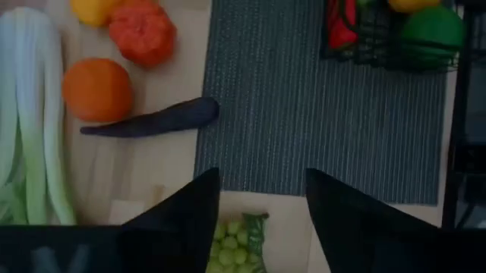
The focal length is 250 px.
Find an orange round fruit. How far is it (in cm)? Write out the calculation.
Location: (96, 86)
Edges: (97, 58), (97, 121)
Size in pixels = 121 - 58 = 63 px
Physical size: about 6.9 cm
Distance from the camera = focal length * physical size / size in pixels = 250 * 6.9 / 63 = 27.4 cm
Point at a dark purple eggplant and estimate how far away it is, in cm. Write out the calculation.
Location: (190, 114)
Edges: (105, 136), (218, 108)
Size in pixels = sqrt((218 - 105)^2 + (136 - 108)^2) = 116 px
Physical size: about 14.8 cm
Distance from the camera = focal length * physical size / size in pixels = 250 * 14.8 / 116 = 31.9 cm
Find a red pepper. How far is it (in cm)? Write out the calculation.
Location: (343, 37)
Edges: (328, 24), (355, 23)
Size in pixels = sqrt((355 - 328)^2 + (24 - 23)^2) = 27 px
Physical size: about 3.5 cm
Distance from the camera = focal length * physical size / size in pixels = 250 * 3.5 / 27 = 32.4 cm
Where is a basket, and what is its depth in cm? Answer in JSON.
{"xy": [378, 49], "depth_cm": 35.6}
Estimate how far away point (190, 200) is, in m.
0.073
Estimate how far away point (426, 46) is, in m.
0.303
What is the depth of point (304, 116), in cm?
34.4
